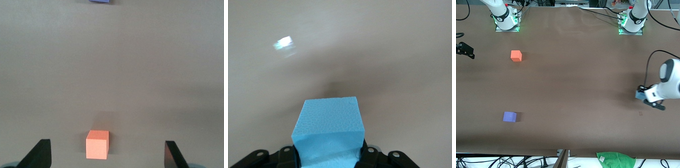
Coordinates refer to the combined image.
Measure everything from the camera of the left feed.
Width of the orange block at x=97, y=144 please. Measure in mm. Reply in plain English.
=> A grasp on the orange block at x=97, y=144 requires a jaw opening of about 69 millimeters.
Tell me how far into the scene the orange block at x=97, y=144 sits, measured from the camera. Measure in mm. Reply in plain English.
=> Looking through the camera, the orange block at x=97, y=144 is about 560 millimeters away.
